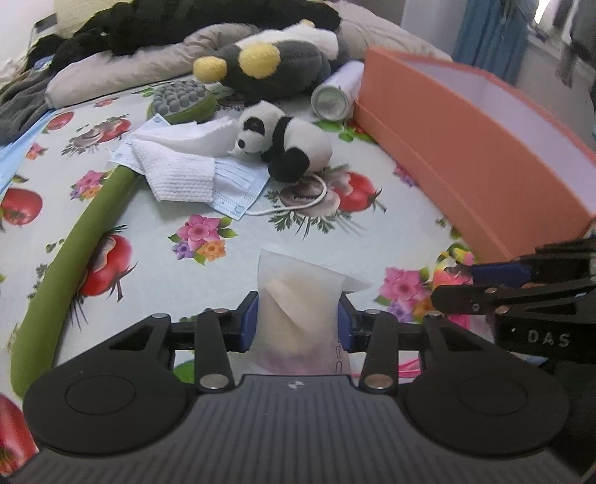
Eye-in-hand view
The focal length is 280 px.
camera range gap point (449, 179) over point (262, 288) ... 10.0 centimetres
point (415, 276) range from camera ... 22.0 centimetres
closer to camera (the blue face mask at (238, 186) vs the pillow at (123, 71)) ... the blue face mask
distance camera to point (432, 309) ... 19.8 centimetres
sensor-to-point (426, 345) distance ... 8.1 centimetres
